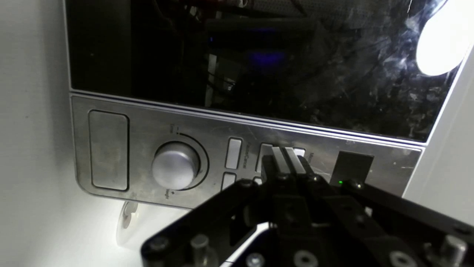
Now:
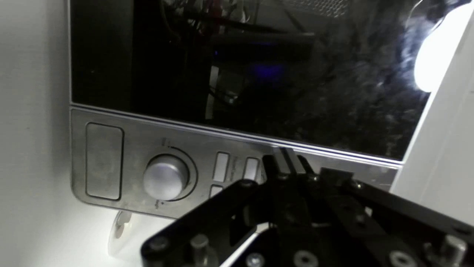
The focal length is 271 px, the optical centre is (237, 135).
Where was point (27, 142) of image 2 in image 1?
[28, 133]
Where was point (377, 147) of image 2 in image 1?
[399, 128]
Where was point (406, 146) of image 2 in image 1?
[430, 126]
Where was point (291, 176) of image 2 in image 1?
on the gripper
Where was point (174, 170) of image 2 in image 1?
[185, 157]
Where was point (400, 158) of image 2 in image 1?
[424, 140]
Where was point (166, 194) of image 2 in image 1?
[177, 183]
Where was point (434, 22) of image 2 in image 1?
out of view
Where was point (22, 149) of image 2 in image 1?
[23, 140]
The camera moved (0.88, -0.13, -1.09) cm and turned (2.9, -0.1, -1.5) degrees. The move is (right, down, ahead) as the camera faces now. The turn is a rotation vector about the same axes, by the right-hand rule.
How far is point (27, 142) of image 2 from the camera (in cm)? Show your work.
Match in image 1: (28, 133)
Lens distortion: small
Without the rotation = (28, 133) rotated by (-2.9, 0.1, 1.5) degrees = (29, 141)
Disparity in x = 29 - 27 = 2 px, too small to triangulate
Estimated depth ≈ 18.3 cm
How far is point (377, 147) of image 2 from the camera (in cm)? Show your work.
Match in image 1: (399, 128)
Lens distortion: small
Without the rotation = (399, 128) rotated by (-2.9, 0.1, 1.5) degrees = (400, 146)
Disparity in x = 400 - 377 = 23 px
Pixels from centre = 400 - 237 = 163 px
Depth = (focal length · move right - pixels from centre · move ahead) / disparity = (271 · 0.88 - 163 · (-1.09)) / 23 = (238.48 - (-177.67)) / 23 = 416.15 / 23 = 18.1 cm
